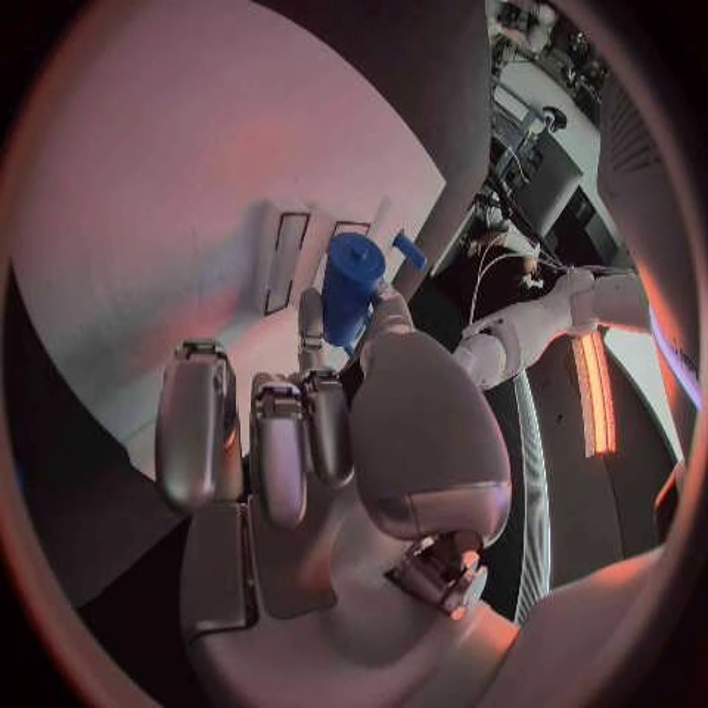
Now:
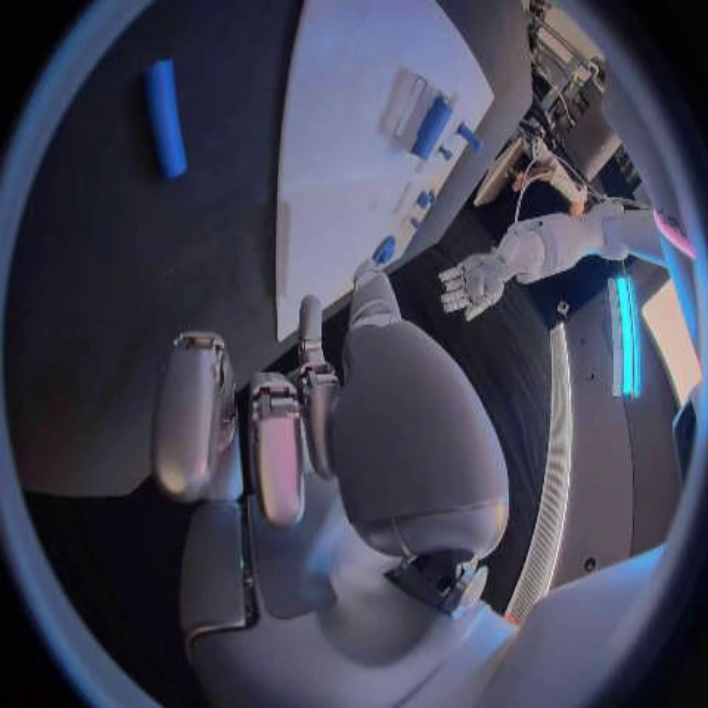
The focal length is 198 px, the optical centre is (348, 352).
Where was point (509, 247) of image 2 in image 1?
[463, 360]
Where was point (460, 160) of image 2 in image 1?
[406, 260]
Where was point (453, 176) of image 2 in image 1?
[399, 277]
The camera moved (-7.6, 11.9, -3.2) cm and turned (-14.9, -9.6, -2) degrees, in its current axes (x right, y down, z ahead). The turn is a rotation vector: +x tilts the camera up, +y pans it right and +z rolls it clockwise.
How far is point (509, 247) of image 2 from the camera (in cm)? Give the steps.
In image 1: (463, 360)
Lens distortion: too large to triangulate
Estimated depth ~ 31.4 cm
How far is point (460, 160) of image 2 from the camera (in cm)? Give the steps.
In image 1: (406, 260)
Lens distortion: too large to triangulate
Estimated depth ~ 30.9 cm
